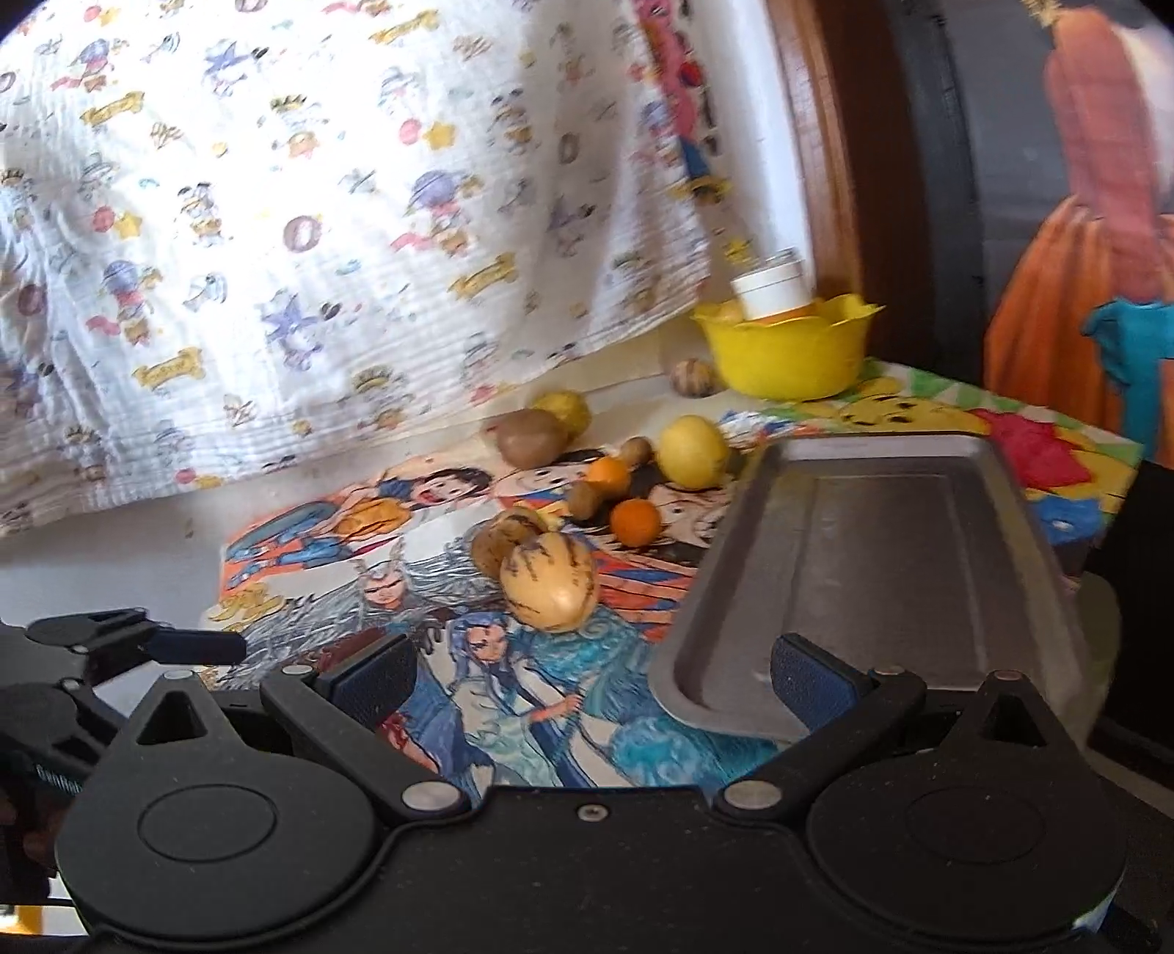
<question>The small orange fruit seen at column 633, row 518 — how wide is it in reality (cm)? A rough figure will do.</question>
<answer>3 cm</answer>
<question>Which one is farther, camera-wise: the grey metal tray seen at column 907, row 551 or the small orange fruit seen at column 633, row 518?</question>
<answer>the small orange fruit</answer>
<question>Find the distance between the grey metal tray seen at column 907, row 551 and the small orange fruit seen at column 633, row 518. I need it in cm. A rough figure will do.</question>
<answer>17 cm</answer>
